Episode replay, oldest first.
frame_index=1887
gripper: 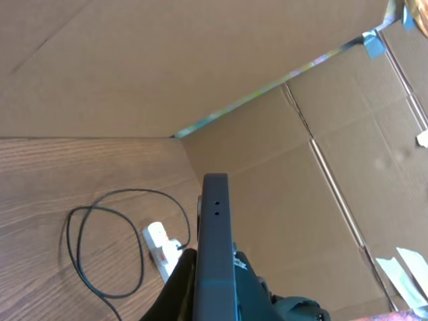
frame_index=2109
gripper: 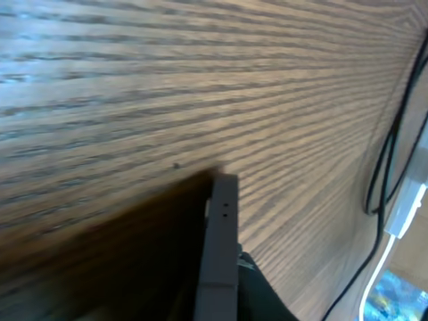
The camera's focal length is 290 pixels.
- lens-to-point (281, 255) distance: 16.7 centimeters
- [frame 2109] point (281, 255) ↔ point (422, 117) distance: 28.3 centimeters
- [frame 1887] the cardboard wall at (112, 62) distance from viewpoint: 46.8 centimeters
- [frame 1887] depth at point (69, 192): 60.3 centimeters
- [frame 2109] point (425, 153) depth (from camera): 38.8 centimeters
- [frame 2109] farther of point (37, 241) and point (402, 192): point (402, 192)
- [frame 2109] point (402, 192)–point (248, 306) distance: 45.7 centimeters
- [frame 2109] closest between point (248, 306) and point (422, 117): point (248, 306)
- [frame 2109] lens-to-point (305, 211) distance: 17.0 centimeters
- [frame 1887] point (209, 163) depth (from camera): 110.0 centimeters
